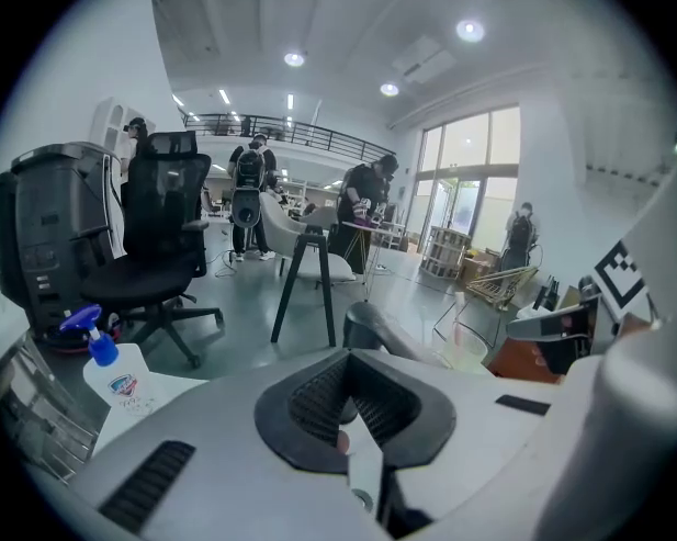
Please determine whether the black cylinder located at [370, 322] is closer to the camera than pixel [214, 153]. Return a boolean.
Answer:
true
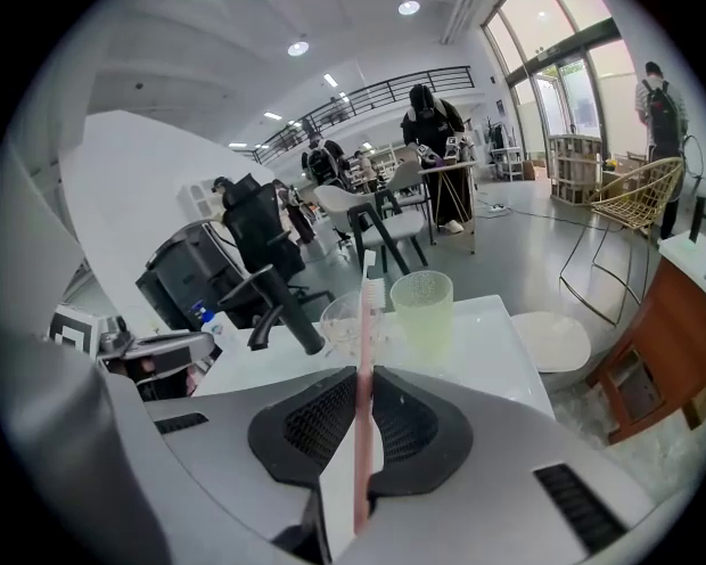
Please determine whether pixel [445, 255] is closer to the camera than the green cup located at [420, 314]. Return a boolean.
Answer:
false
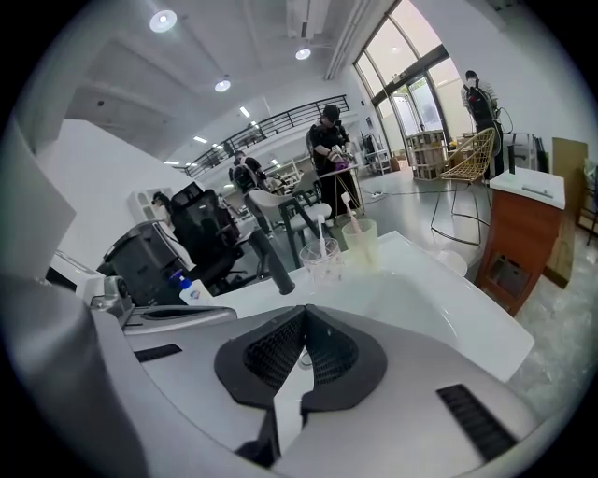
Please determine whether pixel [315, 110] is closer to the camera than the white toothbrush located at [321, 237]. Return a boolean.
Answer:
false
